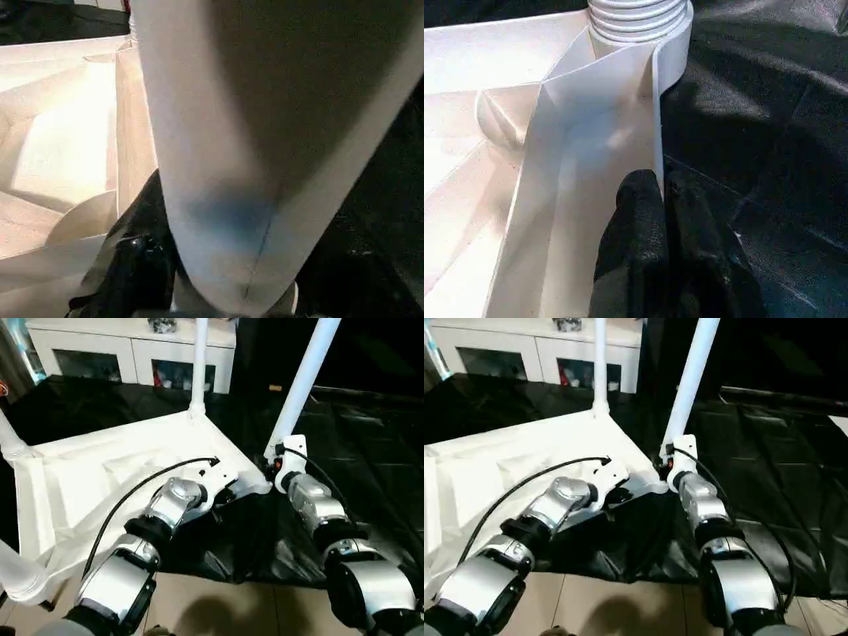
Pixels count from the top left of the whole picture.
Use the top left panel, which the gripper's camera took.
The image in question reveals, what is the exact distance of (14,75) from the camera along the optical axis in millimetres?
281

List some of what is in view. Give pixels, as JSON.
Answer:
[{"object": "leg", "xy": [219, 132]}]

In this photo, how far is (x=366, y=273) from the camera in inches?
2.38
